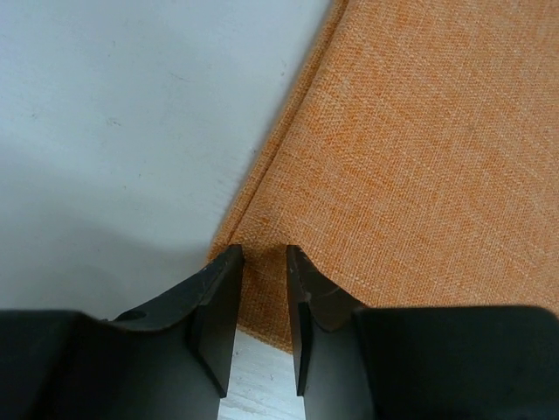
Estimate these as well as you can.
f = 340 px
left or right the cloth near (406, 166) ... Right.
camera depth of the cloth near (406, 166) ... 6.6 inches.
